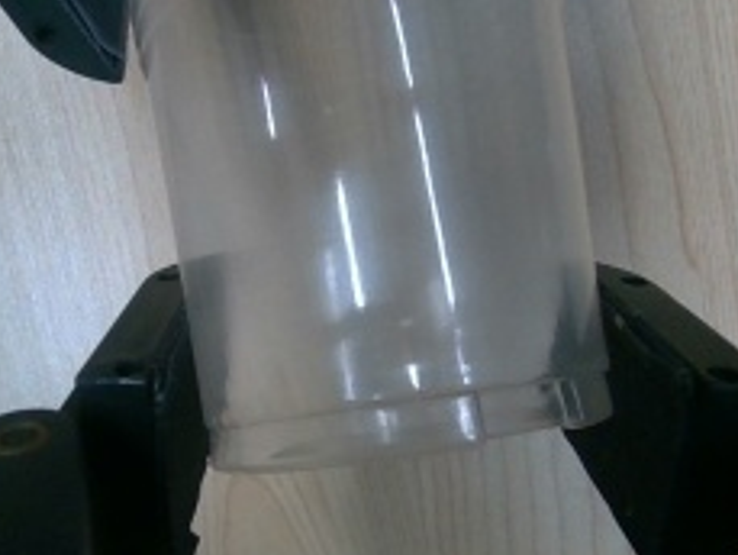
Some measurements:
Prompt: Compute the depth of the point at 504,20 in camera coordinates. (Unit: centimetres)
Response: Approximately 8.1 cm.

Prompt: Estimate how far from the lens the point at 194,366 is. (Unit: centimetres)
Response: Approximately 8.2 cm.

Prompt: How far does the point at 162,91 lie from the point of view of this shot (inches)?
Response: Approximately 3.2 in.

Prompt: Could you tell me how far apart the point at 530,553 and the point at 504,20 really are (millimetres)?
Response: Approximately 160 mm.

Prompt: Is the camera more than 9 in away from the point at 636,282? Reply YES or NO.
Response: NO.

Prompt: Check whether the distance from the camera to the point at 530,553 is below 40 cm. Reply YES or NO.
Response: YES.

